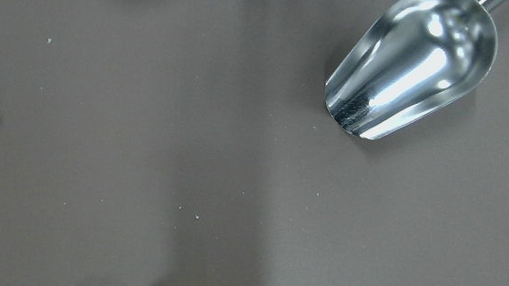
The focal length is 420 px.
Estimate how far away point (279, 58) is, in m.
0.413
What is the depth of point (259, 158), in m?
0.407
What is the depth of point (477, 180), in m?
0.374
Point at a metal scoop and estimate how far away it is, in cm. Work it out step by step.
Pixel: (427, 52)
Endpoints: (400, 0), (452, 101)
Size in the image = √((452 - 400)² + (101 - 0)²) = 114 px
Physical size ≈ 9.8 cm
Depth = focal length · physical size / size in the image = 420 · 9.8 / 114 = 36.1 cm
